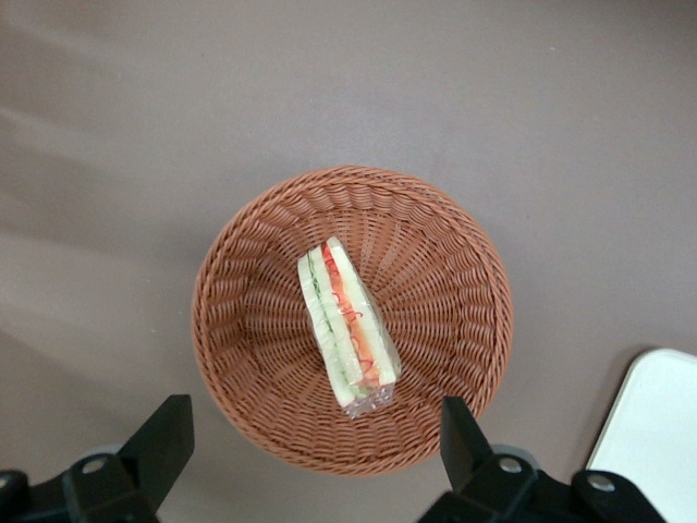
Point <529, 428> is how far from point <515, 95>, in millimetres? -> 348 millimetres
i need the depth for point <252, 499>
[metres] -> 0.474 metres
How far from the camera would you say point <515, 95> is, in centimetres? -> 40.3 centimetres
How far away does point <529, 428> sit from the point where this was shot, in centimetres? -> 45.8 centimetres
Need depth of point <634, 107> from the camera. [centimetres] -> 40.5 centimetres
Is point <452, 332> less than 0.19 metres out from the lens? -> no
